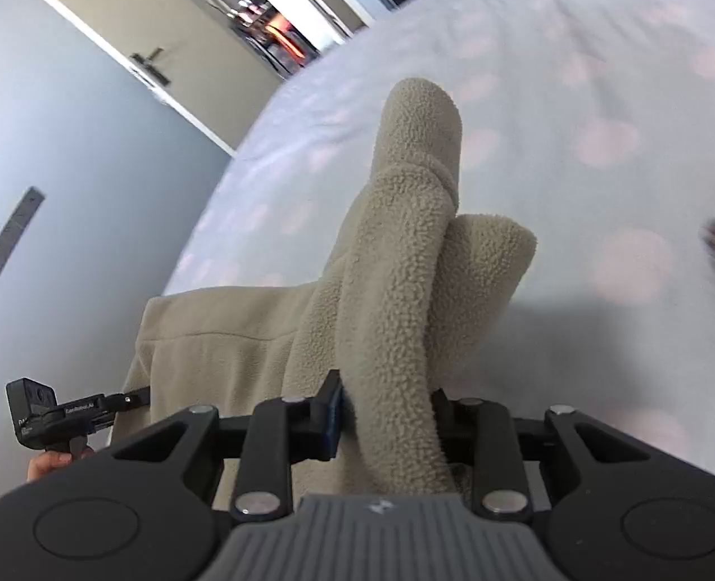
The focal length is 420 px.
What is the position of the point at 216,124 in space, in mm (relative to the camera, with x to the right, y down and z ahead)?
(-729, -837, 1943)

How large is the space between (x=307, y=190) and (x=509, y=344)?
1.660 ft

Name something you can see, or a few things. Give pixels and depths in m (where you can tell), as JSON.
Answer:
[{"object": "folded fleece", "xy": [402, 285]}, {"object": "open door", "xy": [166, 26], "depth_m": 1.750}]

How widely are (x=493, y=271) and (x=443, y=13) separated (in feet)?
3.136

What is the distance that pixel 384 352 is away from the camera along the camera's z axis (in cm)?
10.9

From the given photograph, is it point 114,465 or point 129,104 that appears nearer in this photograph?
point 114,465

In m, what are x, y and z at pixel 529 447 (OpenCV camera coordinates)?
(0.039, 0.036, 0.085)

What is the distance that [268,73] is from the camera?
235.3 centimetres

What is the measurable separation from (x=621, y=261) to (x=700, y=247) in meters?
0.069

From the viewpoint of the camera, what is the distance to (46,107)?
4.410ft

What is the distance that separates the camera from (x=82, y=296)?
1.468m

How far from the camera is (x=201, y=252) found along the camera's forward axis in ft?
3.164

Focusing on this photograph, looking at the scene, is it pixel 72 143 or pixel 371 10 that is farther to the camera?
pixel 371 10

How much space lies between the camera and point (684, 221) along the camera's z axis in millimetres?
258

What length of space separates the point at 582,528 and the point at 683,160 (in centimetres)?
37.7

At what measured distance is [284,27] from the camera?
317.1 centimetres

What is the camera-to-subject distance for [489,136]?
475 mm
